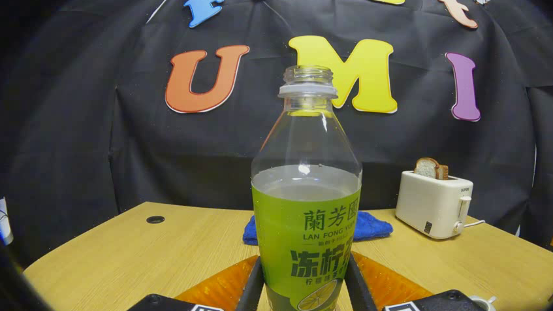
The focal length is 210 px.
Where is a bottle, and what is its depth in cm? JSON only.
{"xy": [305, 165], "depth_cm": 9.4}
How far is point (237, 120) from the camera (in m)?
0.561
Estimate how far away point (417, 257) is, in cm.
33.7
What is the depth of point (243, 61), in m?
0.555
